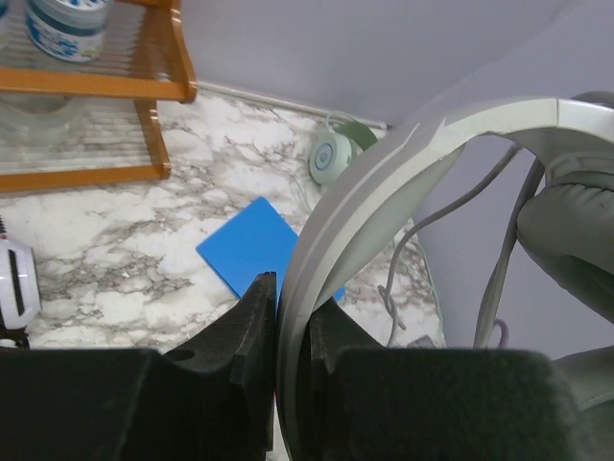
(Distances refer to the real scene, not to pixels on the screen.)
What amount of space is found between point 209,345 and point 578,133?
0.12m

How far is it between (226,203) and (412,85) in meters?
0.50

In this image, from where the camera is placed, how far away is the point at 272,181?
26.98 inches

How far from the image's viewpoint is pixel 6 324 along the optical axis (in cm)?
34.8

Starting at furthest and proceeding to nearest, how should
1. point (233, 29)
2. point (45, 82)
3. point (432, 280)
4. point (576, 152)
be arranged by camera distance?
point (432, 280) > point (233, 29) > point (45, 82) > point (576, 152)

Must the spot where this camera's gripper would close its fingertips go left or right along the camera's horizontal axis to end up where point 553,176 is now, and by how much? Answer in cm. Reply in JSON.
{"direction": "right", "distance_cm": 9.5}

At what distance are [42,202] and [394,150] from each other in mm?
502

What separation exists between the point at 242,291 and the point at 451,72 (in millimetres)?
633

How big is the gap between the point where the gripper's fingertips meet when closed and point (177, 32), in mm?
411

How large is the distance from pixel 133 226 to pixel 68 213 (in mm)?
78

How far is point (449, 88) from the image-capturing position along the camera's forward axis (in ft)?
2.83

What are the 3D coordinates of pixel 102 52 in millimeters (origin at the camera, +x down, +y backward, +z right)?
(-200, -408, -228)

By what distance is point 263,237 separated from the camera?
63.0cm

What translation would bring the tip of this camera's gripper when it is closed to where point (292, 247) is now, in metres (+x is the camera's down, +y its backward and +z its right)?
(0.002, -0.505, -0.025)

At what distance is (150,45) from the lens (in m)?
0.47

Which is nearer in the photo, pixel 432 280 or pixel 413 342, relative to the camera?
pixel 413 342

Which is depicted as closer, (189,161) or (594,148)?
(594,148)

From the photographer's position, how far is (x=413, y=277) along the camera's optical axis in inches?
33.26

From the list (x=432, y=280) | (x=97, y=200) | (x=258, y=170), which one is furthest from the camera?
(x=432, y=280)

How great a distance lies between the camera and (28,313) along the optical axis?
0.36m

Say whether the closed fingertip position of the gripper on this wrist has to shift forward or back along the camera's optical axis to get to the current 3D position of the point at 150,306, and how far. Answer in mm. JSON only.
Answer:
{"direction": "forward", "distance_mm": 349}

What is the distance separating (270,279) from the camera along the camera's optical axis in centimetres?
13.4

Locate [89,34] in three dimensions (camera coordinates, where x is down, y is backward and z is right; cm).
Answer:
(-18.8, -34.7, -20.6)

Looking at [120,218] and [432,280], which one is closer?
[120,218]

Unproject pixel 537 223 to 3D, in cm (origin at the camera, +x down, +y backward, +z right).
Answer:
(-0.5, -15.1, 9.2)

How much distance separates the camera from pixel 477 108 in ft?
0.35

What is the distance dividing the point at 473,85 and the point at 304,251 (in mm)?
868
